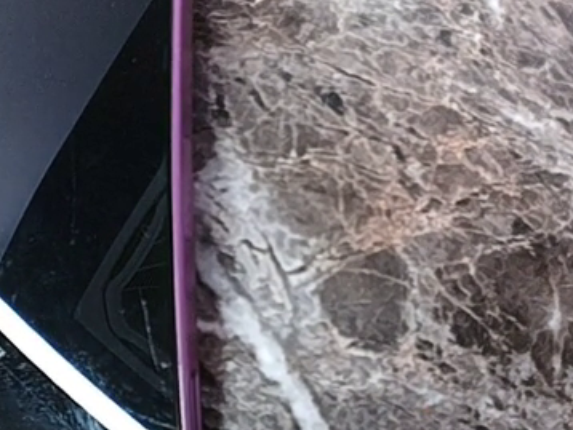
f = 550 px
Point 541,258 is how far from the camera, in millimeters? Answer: 88
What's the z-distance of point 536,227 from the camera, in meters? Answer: 0.088
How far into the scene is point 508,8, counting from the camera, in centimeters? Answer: 9.1
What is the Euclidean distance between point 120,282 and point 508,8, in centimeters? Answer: 8.5
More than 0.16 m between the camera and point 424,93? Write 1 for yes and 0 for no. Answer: 0
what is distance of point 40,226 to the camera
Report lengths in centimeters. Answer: 9.5
